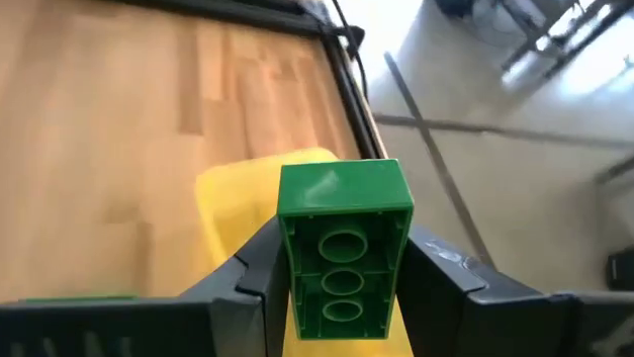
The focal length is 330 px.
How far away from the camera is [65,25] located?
0.356 m

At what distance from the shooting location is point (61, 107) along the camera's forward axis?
303 millimetres

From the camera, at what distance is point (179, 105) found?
352 millimetres

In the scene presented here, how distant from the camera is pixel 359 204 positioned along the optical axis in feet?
0.251

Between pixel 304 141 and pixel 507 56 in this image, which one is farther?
pixel 507 56

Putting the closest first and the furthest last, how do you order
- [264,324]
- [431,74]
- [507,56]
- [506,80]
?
1. [264,324]
2. [431,74]
3. [506,80]
4. [507,56]

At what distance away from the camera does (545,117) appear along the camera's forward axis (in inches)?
101.00

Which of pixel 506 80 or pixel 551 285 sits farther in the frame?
pixel 506 80

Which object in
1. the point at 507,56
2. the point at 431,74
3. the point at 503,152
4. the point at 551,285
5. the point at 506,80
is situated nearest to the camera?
the point at 551,285

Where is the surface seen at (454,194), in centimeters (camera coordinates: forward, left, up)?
(172.9, -72.5, -8.5)

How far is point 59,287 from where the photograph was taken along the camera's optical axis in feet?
0.754

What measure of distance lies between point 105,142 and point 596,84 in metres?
4.307

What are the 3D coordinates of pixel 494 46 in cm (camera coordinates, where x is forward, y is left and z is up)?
(301.3, -164.8, 122.5)

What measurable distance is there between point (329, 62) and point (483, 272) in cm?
46.7

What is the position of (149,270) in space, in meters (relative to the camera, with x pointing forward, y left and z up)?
(0.256, 0.131, -0.072)

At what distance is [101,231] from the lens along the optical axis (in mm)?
259

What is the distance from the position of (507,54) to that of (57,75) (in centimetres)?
350.5

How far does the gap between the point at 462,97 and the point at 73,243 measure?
248.6 cm

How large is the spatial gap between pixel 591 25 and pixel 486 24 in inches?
31.96

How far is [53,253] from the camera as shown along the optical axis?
0.784 feet

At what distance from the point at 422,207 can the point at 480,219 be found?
351 mm

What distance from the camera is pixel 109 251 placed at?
0.253 m

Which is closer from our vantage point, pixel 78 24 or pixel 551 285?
pixel 78 24
